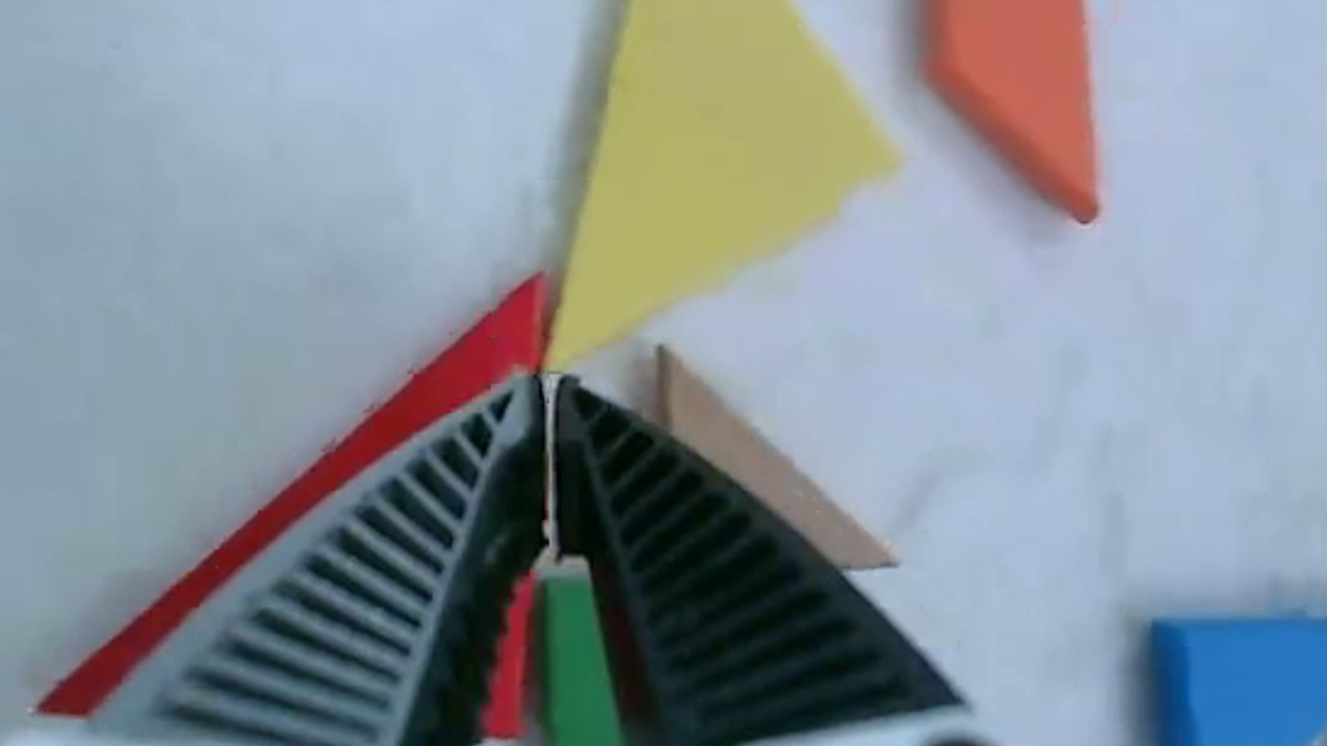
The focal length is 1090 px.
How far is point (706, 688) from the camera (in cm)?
8.4
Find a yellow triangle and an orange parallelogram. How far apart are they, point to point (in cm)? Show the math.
Yellow triangle: at (706, 122), depth ~ 16.8 cm
Orange parallelogram: at (1014, 23), depth ~ 17.7 cm
Offset in the image plane ~ 5.3 cm
Depth offset = 17.7 - 16.8 = 0.9 cm
Distance = sqrt(offset in the image plane**2 + depth offset**2) = sqrt(5.3**2 + 0.9**2) = 5.4 cm
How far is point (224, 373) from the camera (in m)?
0.16
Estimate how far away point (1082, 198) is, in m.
0.17
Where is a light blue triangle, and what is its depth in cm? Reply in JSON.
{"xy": [1252, 705], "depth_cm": 15.2}
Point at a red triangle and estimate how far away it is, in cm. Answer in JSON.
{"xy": [467, 368], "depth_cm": 15.7}
